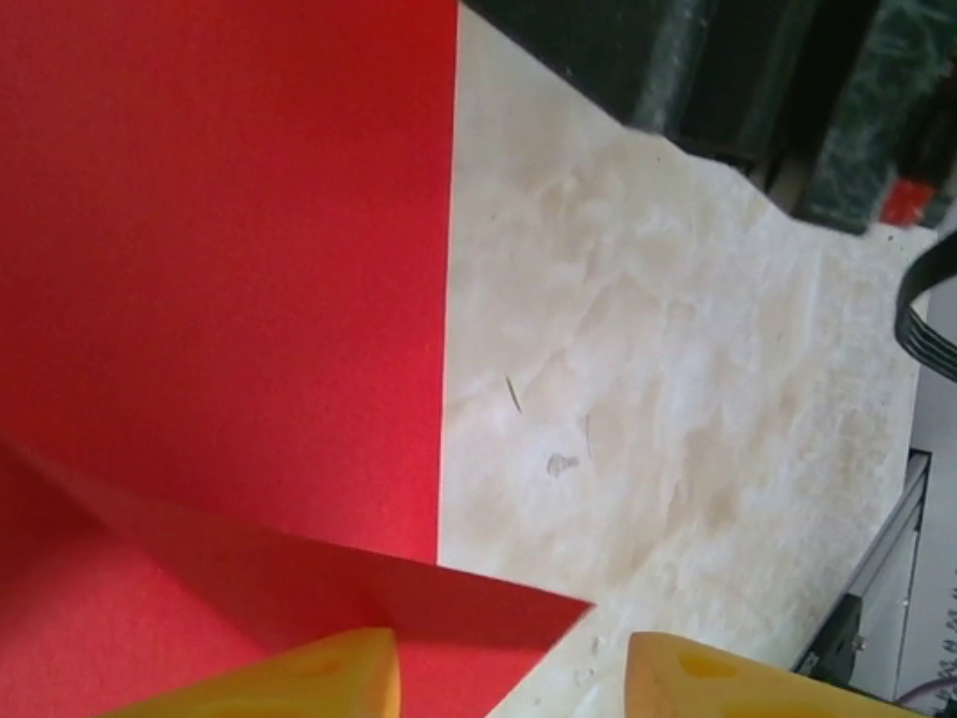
Q1. Report the horizontal and vertical correction that brings the gripper in line with the red sheet located at x=198, y=161.
A1. 1.8 inches to the left, 2.3 inches up.

Q2. Robot, how far forward along the tool axis is the red sheet located at x=198, y=161 from your fingertips?
A2. 1.6 inches.

